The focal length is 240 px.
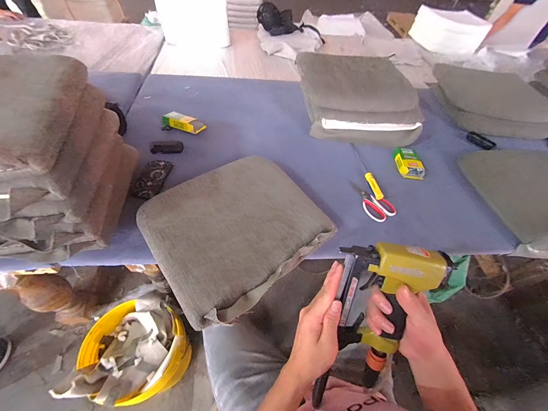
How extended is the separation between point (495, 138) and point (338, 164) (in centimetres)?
69.8

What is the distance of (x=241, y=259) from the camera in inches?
22.83

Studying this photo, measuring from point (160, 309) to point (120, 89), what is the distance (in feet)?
3.11

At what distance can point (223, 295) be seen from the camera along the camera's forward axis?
0.53 meters

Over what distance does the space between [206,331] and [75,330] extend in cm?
92.0

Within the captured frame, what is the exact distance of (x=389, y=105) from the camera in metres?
0.91

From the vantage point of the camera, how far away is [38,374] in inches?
39.80

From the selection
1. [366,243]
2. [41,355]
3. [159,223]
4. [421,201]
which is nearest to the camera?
[159,223]

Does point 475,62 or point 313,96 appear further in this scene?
point 475,62

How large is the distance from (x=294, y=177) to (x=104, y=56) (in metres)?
1.64

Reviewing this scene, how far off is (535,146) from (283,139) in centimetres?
105.4

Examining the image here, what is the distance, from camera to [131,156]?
0.76m

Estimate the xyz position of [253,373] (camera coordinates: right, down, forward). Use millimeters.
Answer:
(-47, 389, 558)

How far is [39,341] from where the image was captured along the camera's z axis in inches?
42.16

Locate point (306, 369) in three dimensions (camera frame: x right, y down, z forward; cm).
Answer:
(4.7, 23.8, 34.8)

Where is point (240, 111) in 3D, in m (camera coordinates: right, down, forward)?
(-0.146, -0.415, 1.059)

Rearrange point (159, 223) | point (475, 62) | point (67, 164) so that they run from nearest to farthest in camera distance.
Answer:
point (67, 164) < point (159, 223) < point (475, 62)

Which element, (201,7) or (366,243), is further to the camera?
(201,7)

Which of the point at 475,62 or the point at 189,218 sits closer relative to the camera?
the point at 189,218

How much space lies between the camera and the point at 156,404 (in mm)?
1001

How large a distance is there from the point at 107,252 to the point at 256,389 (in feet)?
1.60

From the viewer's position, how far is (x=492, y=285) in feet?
4.49

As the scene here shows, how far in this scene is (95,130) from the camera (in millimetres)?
612
